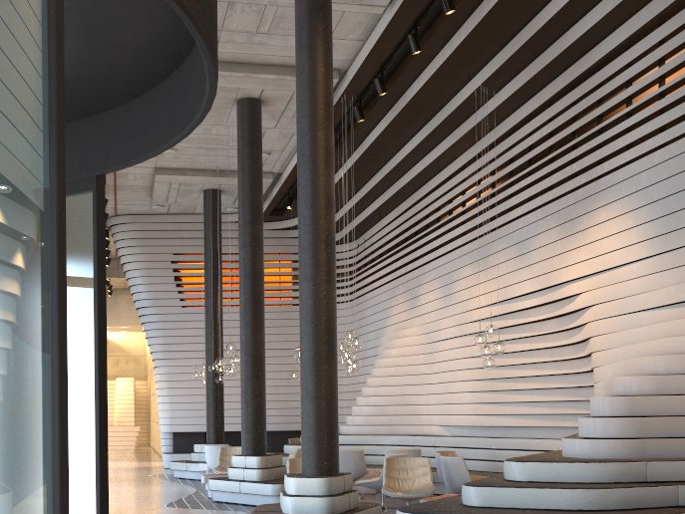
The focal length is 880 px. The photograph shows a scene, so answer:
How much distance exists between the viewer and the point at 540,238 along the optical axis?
11.6 m

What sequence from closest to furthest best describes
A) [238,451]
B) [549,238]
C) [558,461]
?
[558,461], [549,238], [238,451]

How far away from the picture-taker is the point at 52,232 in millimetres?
1865

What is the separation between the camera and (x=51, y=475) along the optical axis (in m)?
1.78

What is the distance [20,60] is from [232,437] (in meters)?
20.5

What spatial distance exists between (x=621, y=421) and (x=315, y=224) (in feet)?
11.2

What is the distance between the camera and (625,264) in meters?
9.78

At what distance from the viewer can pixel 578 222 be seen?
1071cm

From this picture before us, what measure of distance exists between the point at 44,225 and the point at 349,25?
1009cm

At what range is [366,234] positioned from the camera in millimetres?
20268

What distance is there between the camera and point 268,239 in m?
21.6

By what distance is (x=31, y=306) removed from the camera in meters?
1.80

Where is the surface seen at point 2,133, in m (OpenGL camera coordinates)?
(-0.69, 0.25, -1.81)

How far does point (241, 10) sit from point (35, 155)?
31.4ft

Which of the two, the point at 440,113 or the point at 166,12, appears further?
the point at 440,113

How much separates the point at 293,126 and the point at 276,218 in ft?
21.5

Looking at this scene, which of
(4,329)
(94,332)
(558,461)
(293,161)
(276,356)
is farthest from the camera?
(276,356)

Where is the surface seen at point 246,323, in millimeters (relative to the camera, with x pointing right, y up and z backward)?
(-1406, -967, -12904)

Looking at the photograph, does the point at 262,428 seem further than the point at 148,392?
No

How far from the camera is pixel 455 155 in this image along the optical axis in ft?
47.9

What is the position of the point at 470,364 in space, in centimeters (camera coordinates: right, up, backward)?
(200, -167, -1379)

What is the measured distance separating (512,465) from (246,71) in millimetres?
7371

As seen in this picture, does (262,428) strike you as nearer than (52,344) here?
No
